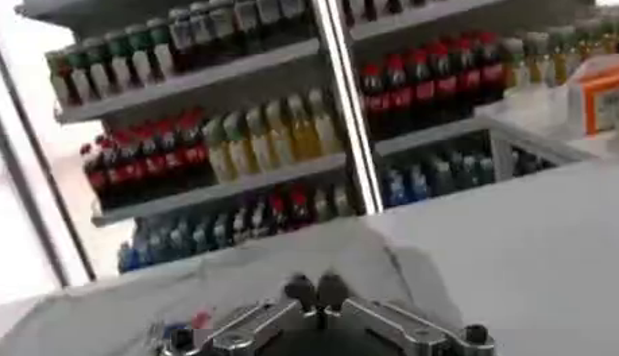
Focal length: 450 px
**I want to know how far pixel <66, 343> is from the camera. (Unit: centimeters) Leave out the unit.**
55.2

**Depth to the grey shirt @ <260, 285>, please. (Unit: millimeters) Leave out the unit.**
568

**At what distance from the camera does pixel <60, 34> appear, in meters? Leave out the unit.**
1.916

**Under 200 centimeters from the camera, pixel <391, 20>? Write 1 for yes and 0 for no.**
1

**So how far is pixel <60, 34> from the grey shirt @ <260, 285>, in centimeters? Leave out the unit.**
184.4

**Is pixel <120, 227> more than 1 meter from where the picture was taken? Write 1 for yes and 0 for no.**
1

